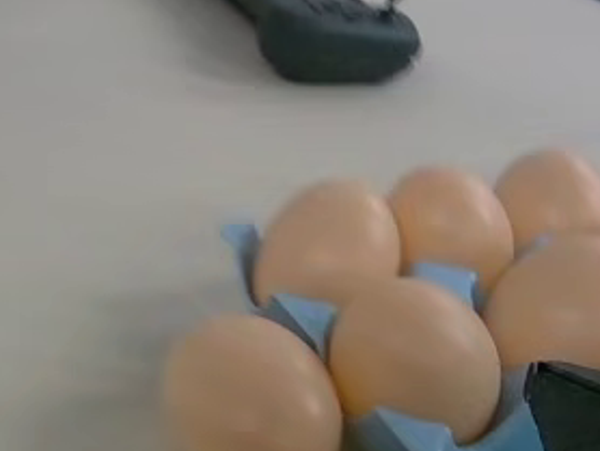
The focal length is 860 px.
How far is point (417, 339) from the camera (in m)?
0.190
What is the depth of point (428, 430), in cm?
18.1
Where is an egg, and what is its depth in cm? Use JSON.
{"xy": [251, 402], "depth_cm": 18.0}
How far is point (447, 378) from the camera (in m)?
0.188
